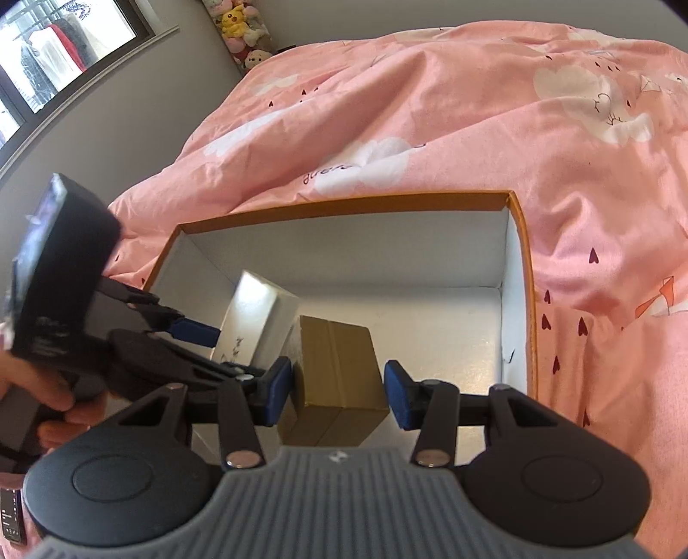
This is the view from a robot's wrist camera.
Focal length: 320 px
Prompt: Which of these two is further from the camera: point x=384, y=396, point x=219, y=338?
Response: Point x=219, y=338 sits farther back.

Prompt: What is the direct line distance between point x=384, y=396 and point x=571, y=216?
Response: It comes to 24.6 cm.

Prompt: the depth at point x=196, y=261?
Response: 31.8 cm, roughly.

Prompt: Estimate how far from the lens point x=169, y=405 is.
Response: Point x=169, y=405 sits about 7.3 cm away.

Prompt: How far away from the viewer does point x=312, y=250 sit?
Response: Approximately 28.4 cm.

